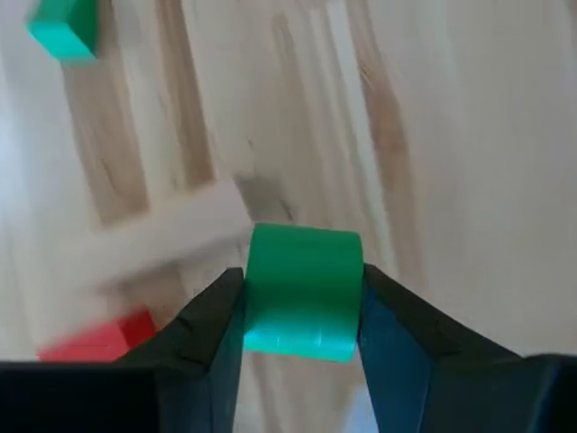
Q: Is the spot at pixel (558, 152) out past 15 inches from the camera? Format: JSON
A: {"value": false}
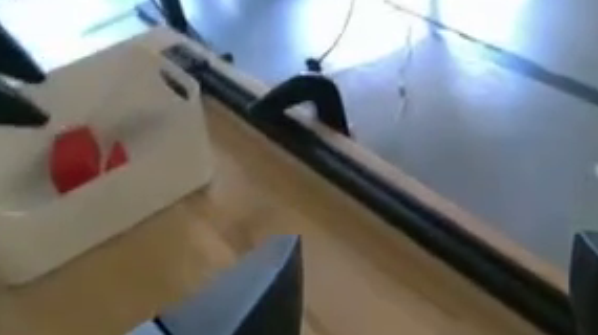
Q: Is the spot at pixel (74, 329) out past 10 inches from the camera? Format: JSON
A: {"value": true}
